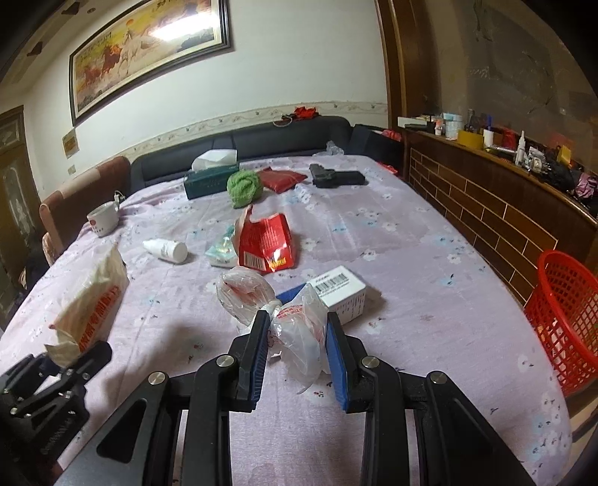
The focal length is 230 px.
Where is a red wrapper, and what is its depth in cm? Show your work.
Location: (267, 243)
Opposite edges: (233, 242), (290, 235)
Span in the image = √((290 − 233)² + (242 − 235)²) = 57 px
Real span ≈ 6.9 cm
Depth = focal length × real span ÷ span in the image = 230 × 6.9 ÷ 57 = 27.8 cm
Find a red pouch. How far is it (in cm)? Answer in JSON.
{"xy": [280, 179], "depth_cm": 49.4}
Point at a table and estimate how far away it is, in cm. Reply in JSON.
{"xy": [429, 269], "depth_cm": 23.1}
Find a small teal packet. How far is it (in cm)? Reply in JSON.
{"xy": [222, 250], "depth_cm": 27.2}
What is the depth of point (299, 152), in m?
1.411
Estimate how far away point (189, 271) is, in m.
0.278
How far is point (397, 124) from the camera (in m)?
1.236
